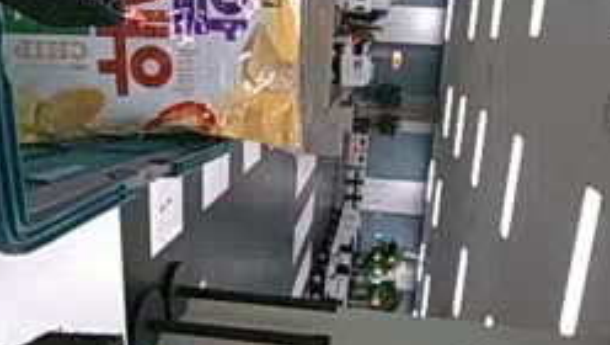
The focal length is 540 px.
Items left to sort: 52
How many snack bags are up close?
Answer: There is one snack bag up close.
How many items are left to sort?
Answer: 52 items
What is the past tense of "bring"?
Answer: The past tense of "bring" is "brought".
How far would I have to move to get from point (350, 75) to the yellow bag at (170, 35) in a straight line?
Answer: 9.0 meters
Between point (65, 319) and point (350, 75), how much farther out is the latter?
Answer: 8.7 meters
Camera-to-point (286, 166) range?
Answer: 6.0 meters
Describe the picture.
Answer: A sideways view of a large indoor room with strip lights on the ceiling and some plants, with a colorful packet in a dark green container up close.
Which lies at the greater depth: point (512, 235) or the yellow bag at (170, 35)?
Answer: Point (512, 235)
